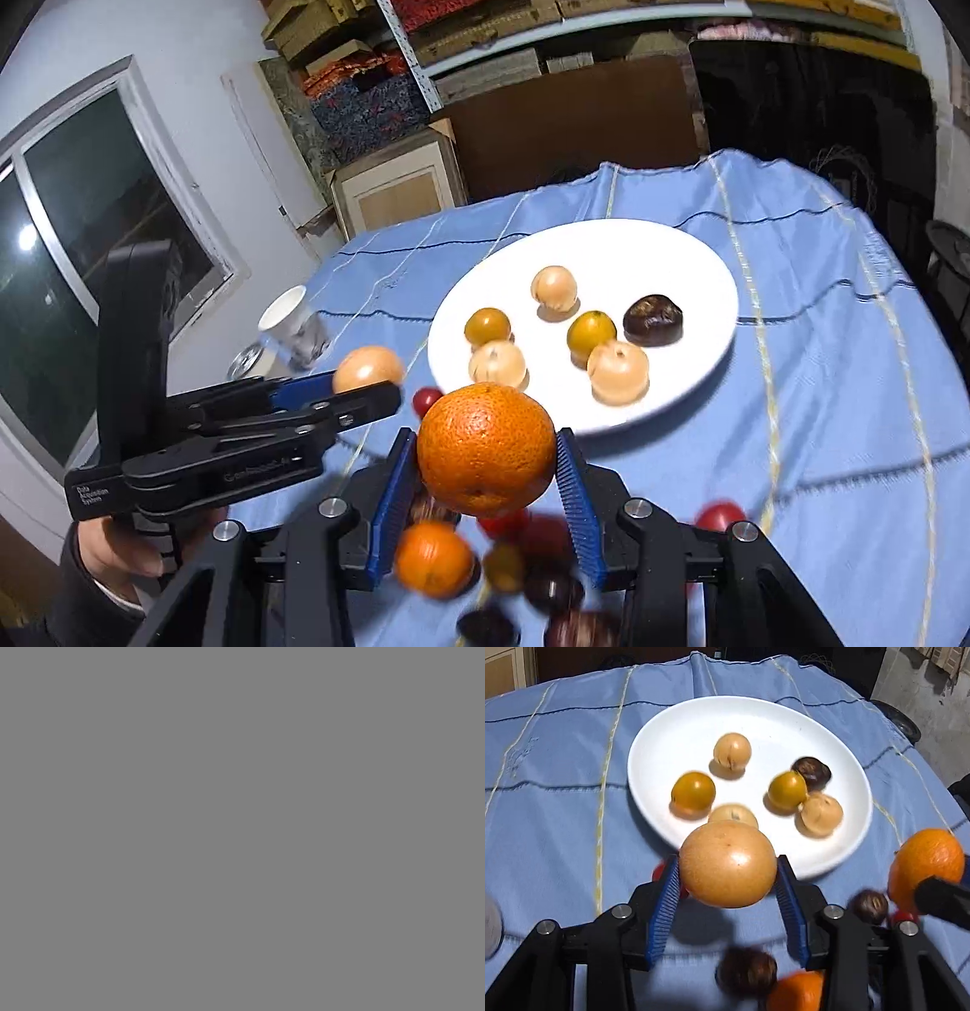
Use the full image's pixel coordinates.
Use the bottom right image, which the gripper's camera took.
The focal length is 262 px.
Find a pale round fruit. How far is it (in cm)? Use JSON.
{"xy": [728, 863], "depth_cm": 10.2}
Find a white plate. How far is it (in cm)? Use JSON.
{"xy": [688, 718], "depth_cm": 31.0}
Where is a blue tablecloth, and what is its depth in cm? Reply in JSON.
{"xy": [561, 781], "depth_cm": 24.7}
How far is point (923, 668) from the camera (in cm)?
105.6
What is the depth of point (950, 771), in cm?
106.4
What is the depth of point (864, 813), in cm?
23.8
